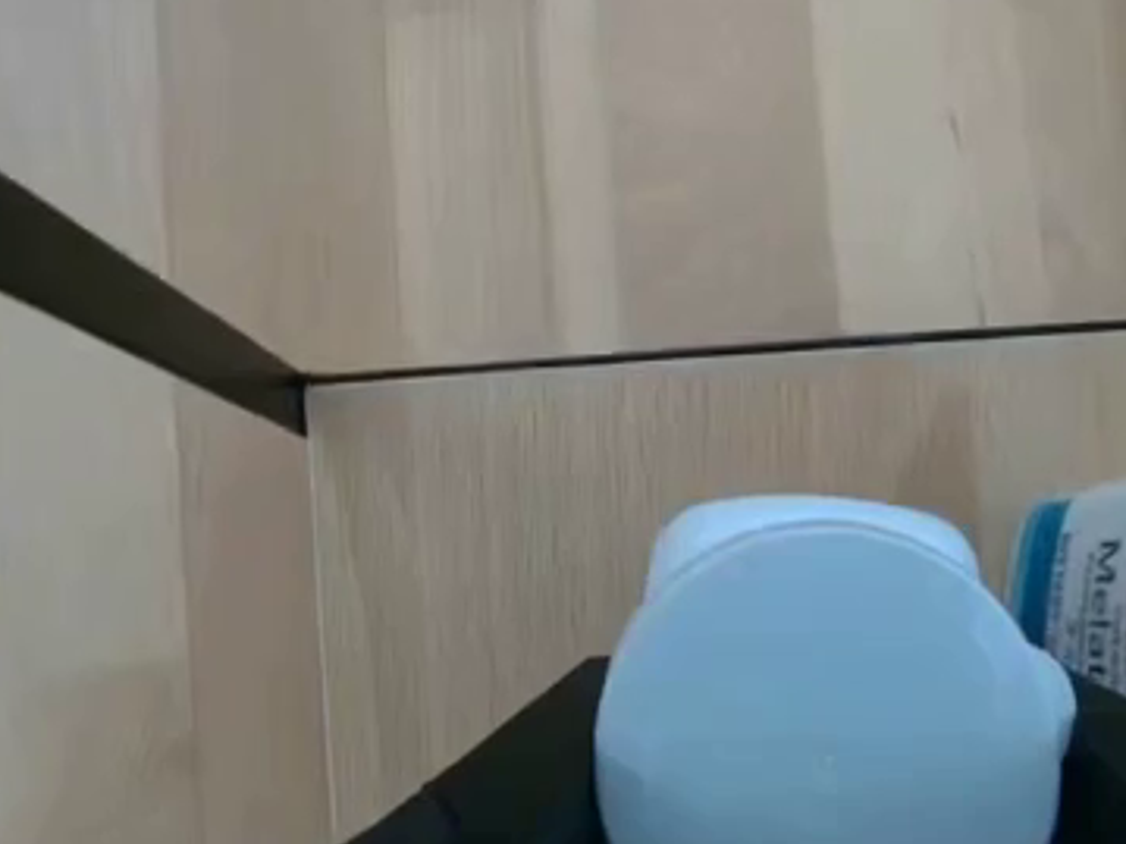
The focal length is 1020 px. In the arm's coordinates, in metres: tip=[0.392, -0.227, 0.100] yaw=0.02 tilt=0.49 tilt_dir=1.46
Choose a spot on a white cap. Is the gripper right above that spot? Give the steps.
White cap: at (653, 826)
Going straight down, the gripper lands at: (803, 707)
Error right in the image ≈ -0.016 m
Error up in the image ≈ -0.009 m
Image right, in the arm's axes = (cos(yaw), sin(yaw)) = (cos(0.02), sin(0.02)) = (1.000, 0.020)
Image up, in the arm's axes = (-sin(yaw), cos(yaw)) = (-0.020, 1.000)
Move = error right × image right + error up × image up = -0.016 × (1.000, 0.020) + (-0.009) × (-0.020, 1.000) = (-0.016, -0.009) m
New position = tip + move = (0.392, -0.227) + (-0.016, -0.009) = (0.376, -0.236) m
Length of the move = √((-0.016)² + (-0.009)²) = 0.018 m
Lined up (within 0.02 m)? 0.018 < 0.02, so yes
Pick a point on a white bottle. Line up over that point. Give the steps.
White bottle: at (823, 776)
Going straight down, the gripper lands at: (803, 707)
Error right in the image ≈ -0.002 m
Error up in the image ≈ -0.004 m
Image right, in the arm's axes = (cos(yaw), sin(yaw)) = (cos(0.02), sin(0.02)) = (1.000, 0.020)
Image up, in the arm's axes = (-sin(yaw), cos(yaw)) = (-0.020, 1.000)
Move = error right × image right + error up × image up = -0.002 × (1.000, 0.020) + (-0.004) × (-0.020, 1.000) = (-0.002, -0.004) m
New position = tip + move = (0.392, -0.227) + (-0.002, -0.004) = (0.390, -0.231) m
Length of the move = √((-0.002)² + (-0.004)²) = 0.004 m
Lined up already (within 0.02 m)? 0.004 < 0.02, so yes
